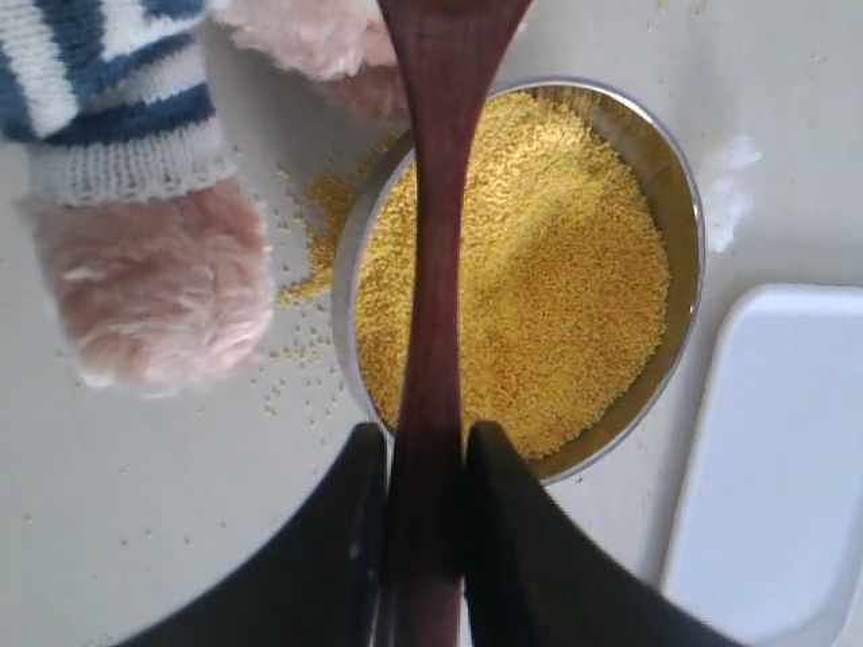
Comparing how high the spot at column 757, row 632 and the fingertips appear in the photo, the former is lower.
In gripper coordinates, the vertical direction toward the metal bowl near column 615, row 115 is up.
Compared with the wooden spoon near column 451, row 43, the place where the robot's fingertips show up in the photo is lower.
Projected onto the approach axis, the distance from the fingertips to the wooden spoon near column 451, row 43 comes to 11 mm.
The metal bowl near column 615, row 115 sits 153 mm from the gripper's fingertips.
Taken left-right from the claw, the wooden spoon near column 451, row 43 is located 4 mm to the right.
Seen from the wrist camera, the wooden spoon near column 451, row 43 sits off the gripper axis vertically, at 72 mm up.
